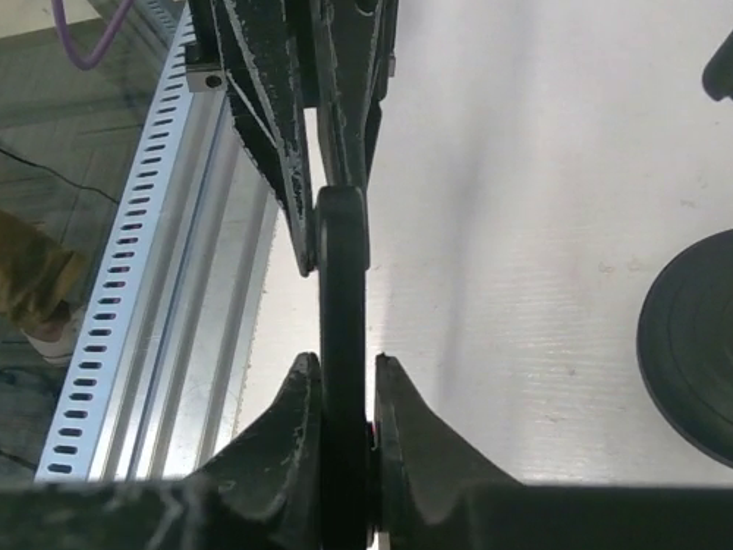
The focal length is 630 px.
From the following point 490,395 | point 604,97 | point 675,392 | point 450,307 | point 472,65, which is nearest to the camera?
point 675,392

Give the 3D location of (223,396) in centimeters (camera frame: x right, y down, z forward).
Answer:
(-8.0, 6.8, 35.1)

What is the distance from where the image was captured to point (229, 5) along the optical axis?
0.184 meters

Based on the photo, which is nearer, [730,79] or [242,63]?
[730,79]

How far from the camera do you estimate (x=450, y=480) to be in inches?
3.08

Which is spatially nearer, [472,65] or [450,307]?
[450,307]

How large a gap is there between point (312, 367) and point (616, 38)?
1.049 feet

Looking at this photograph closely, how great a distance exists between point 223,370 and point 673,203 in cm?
25.4

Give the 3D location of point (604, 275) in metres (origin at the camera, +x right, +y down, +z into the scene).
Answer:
(0.116, 0.000, 0.310)

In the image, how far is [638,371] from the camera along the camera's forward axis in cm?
28.6

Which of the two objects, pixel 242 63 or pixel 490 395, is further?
pixel 490 395

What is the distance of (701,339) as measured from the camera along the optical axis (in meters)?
0.269

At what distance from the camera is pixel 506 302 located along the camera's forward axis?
32.0 centimetres

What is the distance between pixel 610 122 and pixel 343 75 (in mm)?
209

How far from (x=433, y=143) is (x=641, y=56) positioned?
124 mm

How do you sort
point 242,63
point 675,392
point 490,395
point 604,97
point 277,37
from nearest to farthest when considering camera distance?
point 277,37, point 242,63, point 675,392, point 490,395, point 604,97

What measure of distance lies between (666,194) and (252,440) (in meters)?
0.287

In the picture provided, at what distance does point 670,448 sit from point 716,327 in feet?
0.180

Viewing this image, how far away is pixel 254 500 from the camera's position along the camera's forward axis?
0.070 m

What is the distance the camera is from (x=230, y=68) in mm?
217

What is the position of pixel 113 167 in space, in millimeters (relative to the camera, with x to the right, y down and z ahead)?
(-653, -275, 1632)

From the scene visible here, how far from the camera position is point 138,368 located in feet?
1.242

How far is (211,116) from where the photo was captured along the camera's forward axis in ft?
1.485
